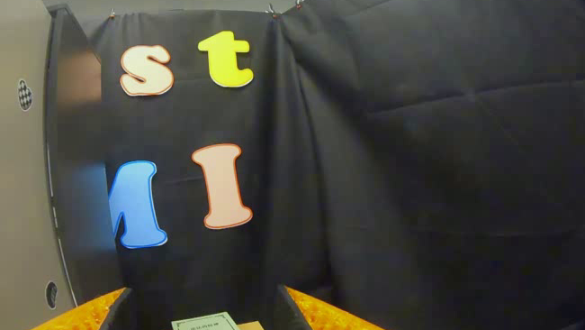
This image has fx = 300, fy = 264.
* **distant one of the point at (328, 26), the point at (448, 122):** the point at (328, 26)
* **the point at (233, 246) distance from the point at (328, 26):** 87.4 cm
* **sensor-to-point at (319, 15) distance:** 89.6 cm
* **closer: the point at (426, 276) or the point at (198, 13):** the point at (426, 276)
